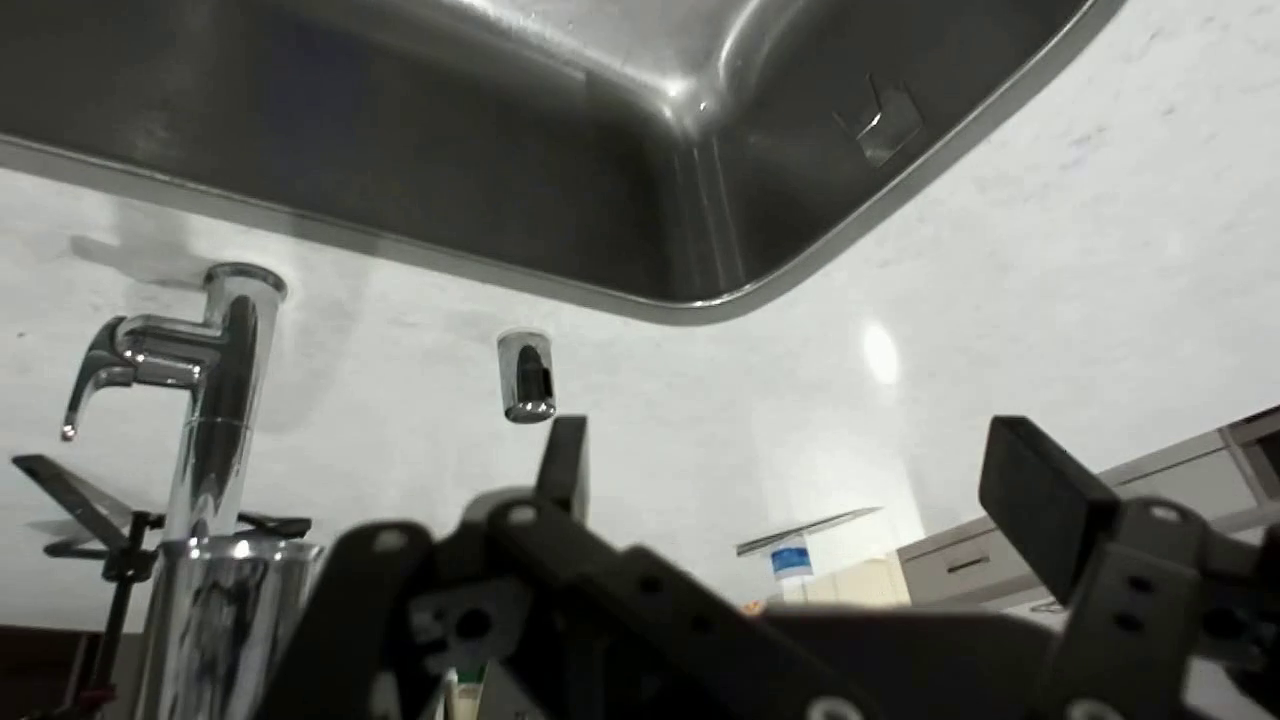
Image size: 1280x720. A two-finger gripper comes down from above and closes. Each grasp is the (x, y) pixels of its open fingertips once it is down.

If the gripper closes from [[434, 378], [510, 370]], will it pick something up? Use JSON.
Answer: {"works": false, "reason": "finger_hits_object"}

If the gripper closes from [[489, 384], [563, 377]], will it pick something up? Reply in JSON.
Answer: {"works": true}

